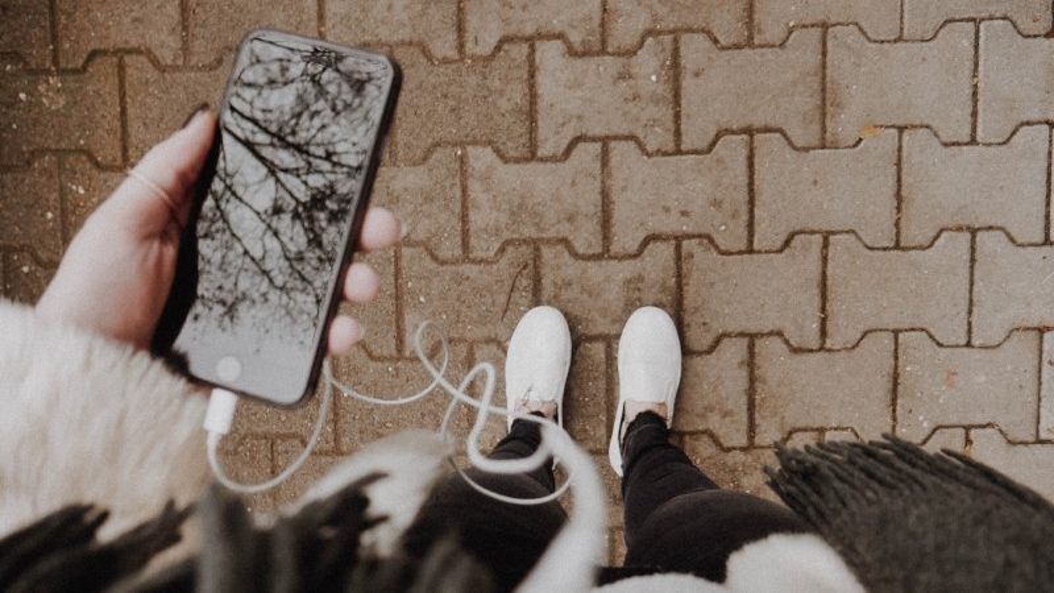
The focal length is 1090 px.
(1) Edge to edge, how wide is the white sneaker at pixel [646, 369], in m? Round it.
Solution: 0.1
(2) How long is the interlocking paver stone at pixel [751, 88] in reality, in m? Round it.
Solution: 0.2
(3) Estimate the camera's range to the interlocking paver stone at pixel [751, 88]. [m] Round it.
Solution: 1.5
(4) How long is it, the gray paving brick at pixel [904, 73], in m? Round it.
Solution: 0.2
